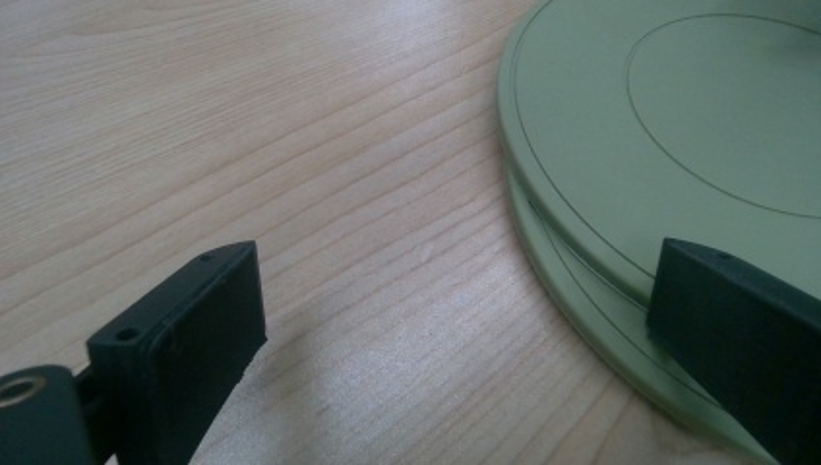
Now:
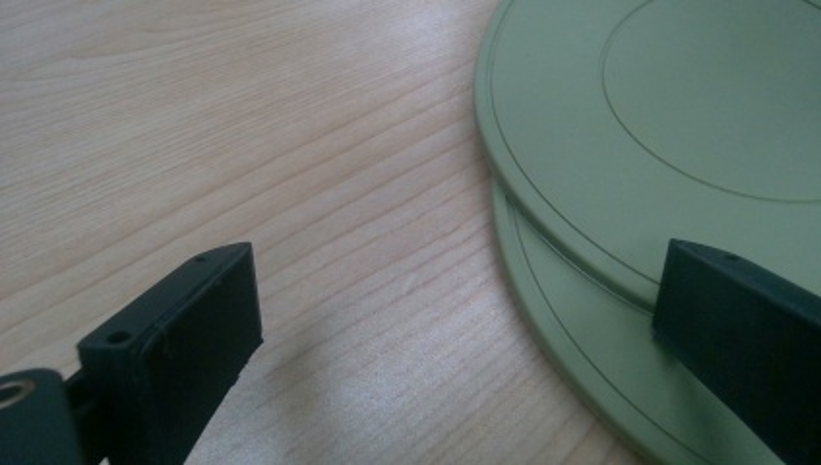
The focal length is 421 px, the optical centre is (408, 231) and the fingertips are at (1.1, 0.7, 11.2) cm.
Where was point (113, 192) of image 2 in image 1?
[124, 167]
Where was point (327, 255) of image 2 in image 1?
[345, 226]
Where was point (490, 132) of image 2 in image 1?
[511, 123]
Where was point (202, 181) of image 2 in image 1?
[215, 155]
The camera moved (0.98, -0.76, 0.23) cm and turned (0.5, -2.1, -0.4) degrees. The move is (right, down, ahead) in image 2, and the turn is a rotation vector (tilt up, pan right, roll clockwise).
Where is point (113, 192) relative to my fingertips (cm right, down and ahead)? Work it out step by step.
In image 1: (124, 167)
Lens distortion: small
With the camera's turn undone = (124, 167) rotated by (-0.5, 2.1, 0.4) degrees = (147, 170)
Shift in x = 147 - 113 = 34 px
Pixels from centre = 147 - 408 = -261 px
Depth = (focal length · move right - pixels from centre · move ahead) / shift = (421 · 0.98 - (-261) · 0.23) / 34 = (412.58 - (-60.03)) / 34 = 472.61 / 34 = 13.9 cm
Right of the camera ≈ -9.9 cm
Down from the camera ≈ -1.3 cm
From the fingertips = (right, down, depth) - fingertips = (-9.9, -1.3, 13.9) - (1.1, 0.7, 11.2) = (-11.0, -2.0, 2.7) cm
Would closing now pinch that exact spot? no
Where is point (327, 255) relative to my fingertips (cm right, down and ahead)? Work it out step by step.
In image 1: (345, 226)
Lens distortion: small
With the camera's turn undone = (345, 226) rotated by (-0.5, 2.1, 0.4) degrees = (361, 229)
Shift in x = 361 - 327 = 34 px
Pixels from centre = 361 - 408 = -47 px
Depth = (focal length · move right - pixels from centre · move ahead) / shift = (421 · 0.98 - (-47) · 0.23) / 34 = (412.58 - (-10.81)) / 34 = 423.39 / 34 = 12.5 cm
Right of the camera = (x - centre x) · depth / focal length = (327 - 408) · 12.5 / 421 = -2.4 cm
Down from the camera = (y - centre y) · depth / focal length = (255 - 231) · 12.5 / 421 = 0.7 cm
From the fingertips = (right, down, depth) - fingertips = (-2.4, 0.7, 12.5) - (1.1, 0.7, 11.2) = (-3.5, 0.0, 1.3) cm
Would closing now pinch that exact spot? maybe
